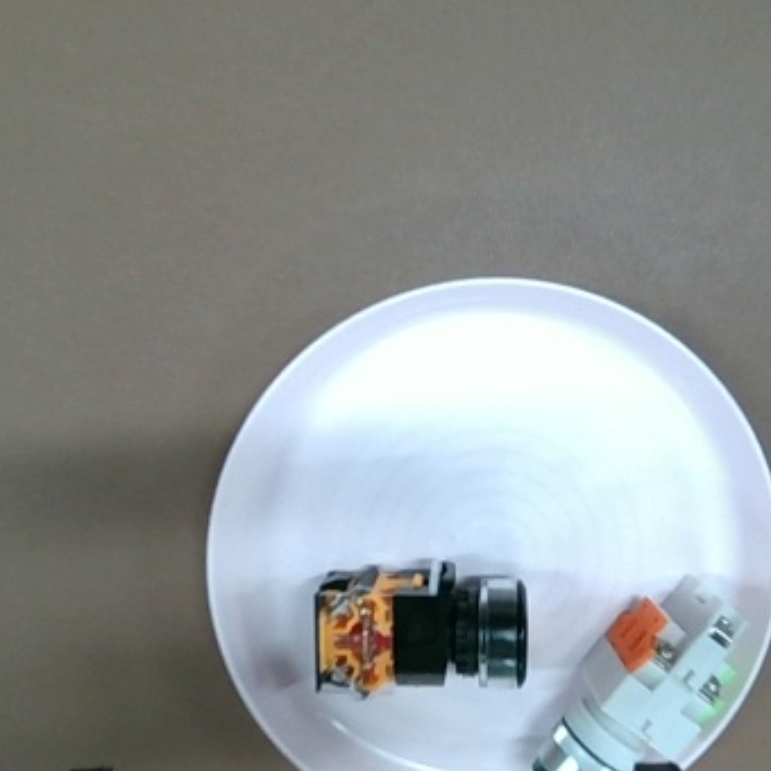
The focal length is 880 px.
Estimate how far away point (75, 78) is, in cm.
28.0
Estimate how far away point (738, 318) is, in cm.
29.1
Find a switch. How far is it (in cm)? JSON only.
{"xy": [647, 692], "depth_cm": 26.7}
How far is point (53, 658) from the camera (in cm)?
30.3
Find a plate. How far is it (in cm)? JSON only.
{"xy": [493, 434], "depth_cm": 29.3}
